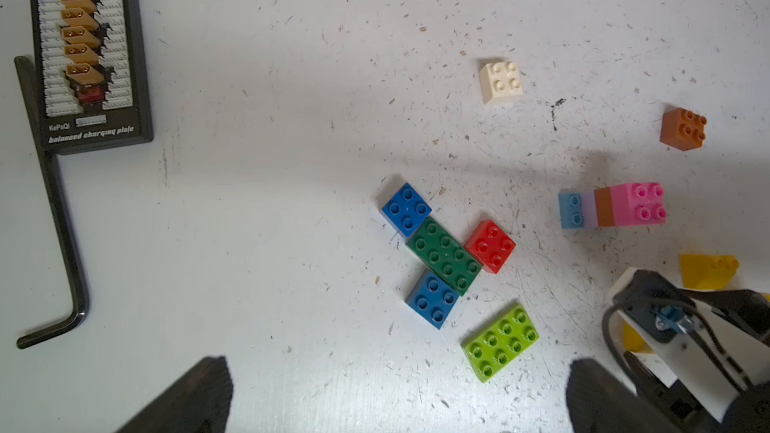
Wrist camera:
> Counting objects from the left edge of the photo, would the blue square at pixel x=406, y=212 be counted before the hex key at pixel x=24, y=67?
No
> As a shutter curtain closes across the frame starting from the left, which is hidden last, the dark green long brick at pixel x=434, y=245 or the hex key at pixel x=24, y=67?
The dark green long brick
